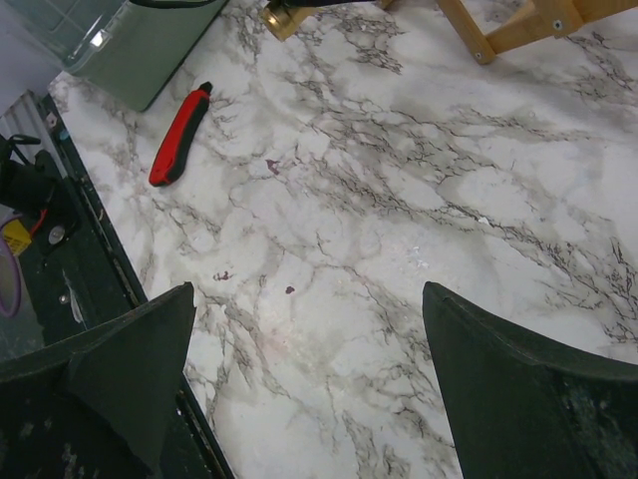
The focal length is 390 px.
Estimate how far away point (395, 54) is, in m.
0.429
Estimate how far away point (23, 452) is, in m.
0.066
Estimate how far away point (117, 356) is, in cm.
9.4
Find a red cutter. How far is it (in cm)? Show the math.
Position in the image: (169, 164)
Edges: (169, 129), (192, 138)
Size in the image = √((192 − 169)² + (138 − 129)²) = 25 px
True size ≈ 3.1 cm
Depth = focal length × true size ÷ size in the image = 390 × 3.1 ÷ 25 = 48.4 cm
